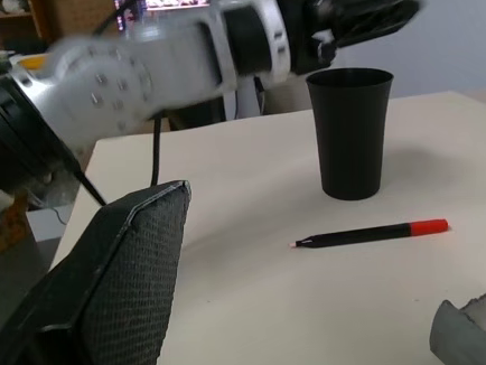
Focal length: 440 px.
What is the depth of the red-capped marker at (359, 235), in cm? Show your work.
Real size: about 13.3 cm
Endpoints: (290, 244), (448, 225)
Size in pixels = sqrt((448 - 290)^2 + (244 - 225)^2) = 159 px
Distance = focal length * real size / size in pixels = 440 * 13.3 / 159 = 36.8 cm
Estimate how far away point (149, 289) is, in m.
0.075
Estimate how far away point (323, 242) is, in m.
0.362
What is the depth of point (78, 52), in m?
0.240
